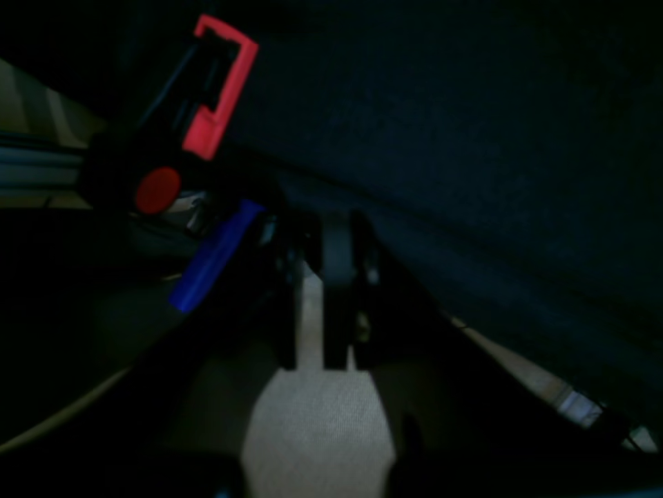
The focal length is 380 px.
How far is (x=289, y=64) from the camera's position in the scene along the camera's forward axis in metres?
0.154

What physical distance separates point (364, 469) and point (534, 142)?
42.79 inches

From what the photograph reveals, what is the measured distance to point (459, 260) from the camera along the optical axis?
0.141m

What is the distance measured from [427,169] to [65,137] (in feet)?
4.143

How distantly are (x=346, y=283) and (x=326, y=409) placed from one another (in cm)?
102.8

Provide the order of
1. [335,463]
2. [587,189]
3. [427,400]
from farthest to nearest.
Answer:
[335,463] > [587,189] > [427,400]

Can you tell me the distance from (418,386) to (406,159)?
9.5cm

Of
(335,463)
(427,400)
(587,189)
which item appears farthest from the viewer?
(335,463)

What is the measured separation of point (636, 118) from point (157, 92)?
159mm

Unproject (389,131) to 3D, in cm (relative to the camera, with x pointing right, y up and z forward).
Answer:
(2.2, 4.4, 14.4)

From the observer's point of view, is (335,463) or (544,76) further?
(335,463)

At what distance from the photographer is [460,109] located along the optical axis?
0.133 m

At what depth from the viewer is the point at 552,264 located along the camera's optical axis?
128 millimetres

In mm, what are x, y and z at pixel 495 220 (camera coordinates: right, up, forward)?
(57, 10, 133)

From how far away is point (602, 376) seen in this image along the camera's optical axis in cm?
13.1

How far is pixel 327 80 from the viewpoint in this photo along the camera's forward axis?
0.150 metres

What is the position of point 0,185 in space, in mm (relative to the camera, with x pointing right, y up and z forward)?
(-365, 70, 399)

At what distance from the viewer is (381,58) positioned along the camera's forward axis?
14.1 centimetres

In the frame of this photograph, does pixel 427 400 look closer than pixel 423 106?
Yes

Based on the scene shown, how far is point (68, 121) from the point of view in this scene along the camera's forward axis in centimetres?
105.3

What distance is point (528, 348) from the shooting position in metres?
0.139
